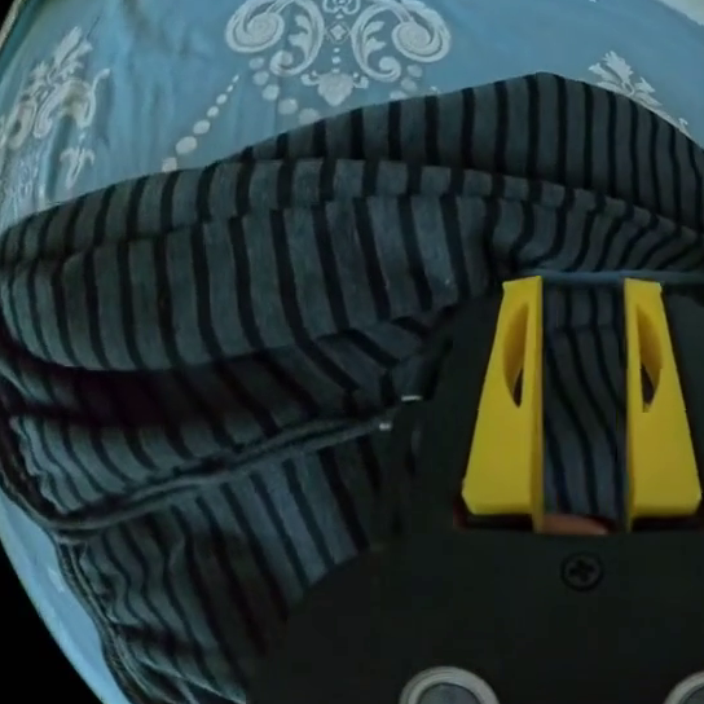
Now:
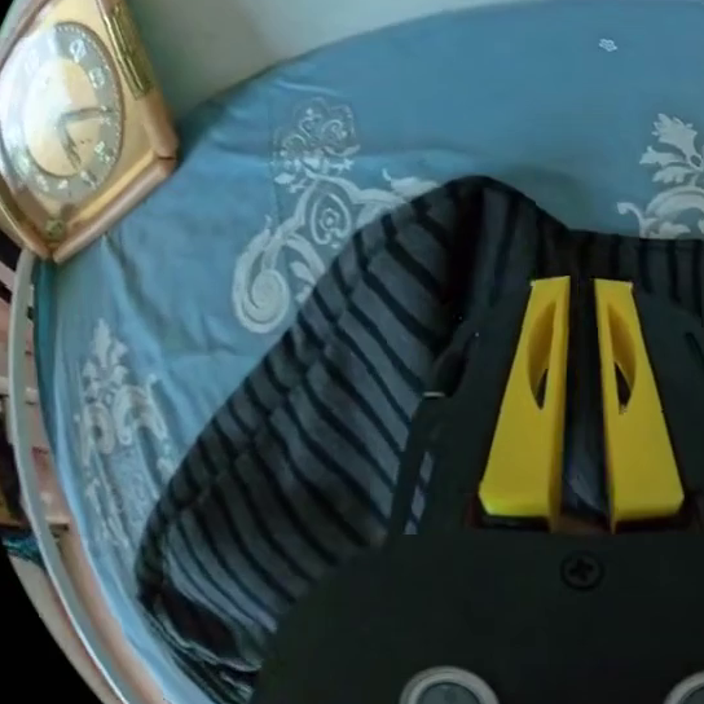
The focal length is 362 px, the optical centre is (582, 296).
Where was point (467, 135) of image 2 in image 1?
out of view
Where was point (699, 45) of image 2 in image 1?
[654, 30]
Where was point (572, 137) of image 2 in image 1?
[545, 33]
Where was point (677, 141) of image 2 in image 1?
[618, 71]
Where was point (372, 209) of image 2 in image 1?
[379, 6]
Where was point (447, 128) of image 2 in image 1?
out of view
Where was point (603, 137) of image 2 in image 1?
[567, 43]
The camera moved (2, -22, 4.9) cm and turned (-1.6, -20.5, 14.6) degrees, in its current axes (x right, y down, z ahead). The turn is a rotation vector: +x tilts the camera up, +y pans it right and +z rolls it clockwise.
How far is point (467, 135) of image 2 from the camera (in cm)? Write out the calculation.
In image 1: out of view, so can't triangulate
Depth ~ 40.2 cm
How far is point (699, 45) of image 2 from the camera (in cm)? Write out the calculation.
In image 1: (654, 30)
Lens distortion: too large to triangulate
Depth ~ 55.2 cm
